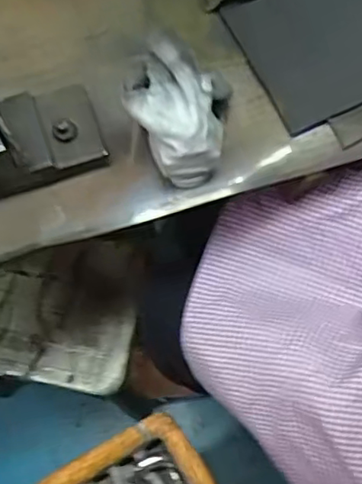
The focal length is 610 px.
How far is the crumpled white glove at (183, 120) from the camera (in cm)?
43.2
